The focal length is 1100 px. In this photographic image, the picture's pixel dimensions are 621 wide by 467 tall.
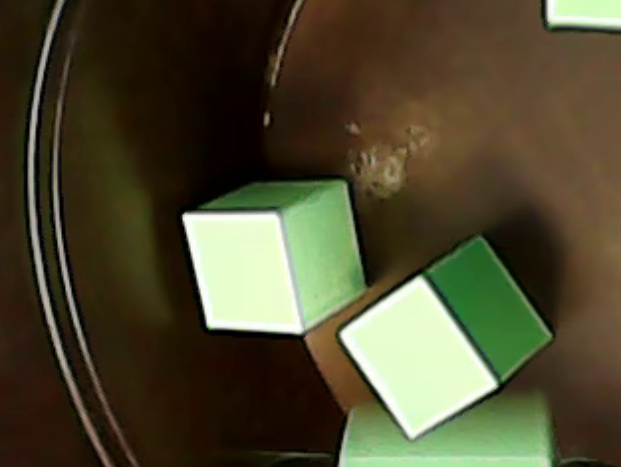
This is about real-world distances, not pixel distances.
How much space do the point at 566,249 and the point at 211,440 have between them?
7.2cm

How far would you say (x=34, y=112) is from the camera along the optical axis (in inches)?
6.32

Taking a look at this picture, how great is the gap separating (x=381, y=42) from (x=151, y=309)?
2.35 inches

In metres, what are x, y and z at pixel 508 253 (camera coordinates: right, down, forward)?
(0.033, 0.003, 0.181)

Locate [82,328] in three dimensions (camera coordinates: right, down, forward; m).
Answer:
(-0.038, 0.015, 0.176)

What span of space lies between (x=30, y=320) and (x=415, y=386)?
0.203 ft

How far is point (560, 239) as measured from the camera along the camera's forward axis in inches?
6.91

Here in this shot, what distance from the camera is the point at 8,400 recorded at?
163 mm

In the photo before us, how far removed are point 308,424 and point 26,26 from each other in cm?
9.5

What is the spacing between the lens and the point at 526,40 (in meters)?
0.167

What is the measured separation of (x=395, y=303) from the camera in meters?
0.168

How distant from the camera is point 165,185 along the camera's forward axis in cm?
18.3

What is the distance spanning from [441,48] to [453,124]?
1.3 cm

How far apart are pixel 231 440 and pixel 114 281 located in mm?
38

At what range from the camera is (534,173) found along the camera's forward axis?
0.572ft

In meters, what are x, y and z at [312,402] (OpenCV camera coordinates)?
(0.000, 0.032, 0.206)

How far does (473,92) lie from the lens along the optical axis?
176mm

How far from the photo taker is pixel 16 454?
16.3 centimetres
